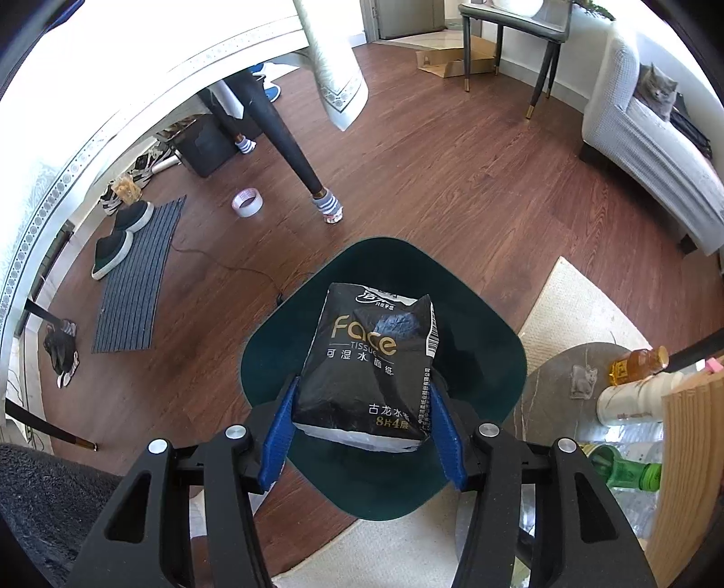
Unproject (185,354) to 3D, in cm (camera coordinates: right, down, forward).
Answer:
(-42.7, 12.1, 57.2)

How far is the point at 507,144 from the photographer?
2.309 feet

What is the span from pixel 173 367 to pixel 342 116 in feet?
2.141

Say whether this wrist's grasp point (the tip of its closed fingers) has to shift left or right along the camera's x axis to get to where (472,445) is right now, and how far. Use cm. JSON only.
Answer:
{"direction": "right", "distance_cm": 3.2}

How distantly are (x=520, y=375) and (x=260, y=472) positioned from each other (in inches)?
8.80

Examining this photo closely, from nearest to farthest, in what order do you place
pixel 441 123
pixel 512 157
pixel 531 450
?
pixel 531 450, pixel 512 157, pixel 441 123

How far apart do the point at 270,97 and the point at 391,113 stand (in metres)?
0.644

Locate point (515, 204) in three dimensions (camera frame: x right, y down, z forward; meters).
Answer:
(0.401, -0.261, 0.608)

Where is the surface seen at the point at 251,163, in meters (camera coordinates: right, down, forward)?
(-0.372, -0.480, 0.805)

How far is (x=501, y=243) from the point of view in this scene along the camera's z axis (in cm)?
57.1

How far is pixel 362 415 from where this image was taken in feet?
0.312

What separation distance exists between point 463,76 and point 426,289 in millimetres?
1328

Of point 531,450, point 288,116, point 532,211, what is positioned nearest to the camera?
point 531,450

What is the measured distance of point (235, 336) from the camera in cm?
57.1

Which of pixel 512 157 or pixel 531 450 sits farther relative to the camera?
pixel 512 157

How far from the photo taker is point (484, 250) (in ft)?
1.869

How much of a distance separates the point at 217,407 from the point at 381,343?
55.2 cm

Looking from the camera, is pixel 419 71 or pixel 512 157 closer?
pixel 512 157

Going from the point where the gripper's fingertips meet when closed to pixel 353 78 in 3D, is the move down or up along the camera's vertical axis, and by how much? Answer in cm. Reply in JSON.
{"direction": "up", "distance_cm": 34.1}

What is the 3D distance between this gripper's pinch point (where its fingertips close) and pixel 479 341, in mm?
203

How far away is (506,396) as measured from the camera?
219mm

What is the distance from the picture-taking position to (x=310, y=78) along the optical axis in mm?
1080

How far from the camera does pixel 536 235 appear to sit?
567 millimetres

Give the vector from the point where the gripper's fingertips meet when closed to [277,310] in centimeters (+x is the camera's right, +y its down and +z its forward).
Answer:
(-8.1, -3.2, 12.9)

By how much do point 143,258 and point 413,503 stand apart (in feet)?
3.302

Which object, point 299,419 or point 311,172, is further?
point 311,172

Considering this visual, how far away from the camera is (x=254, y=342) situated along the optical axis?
25.2 centimetres
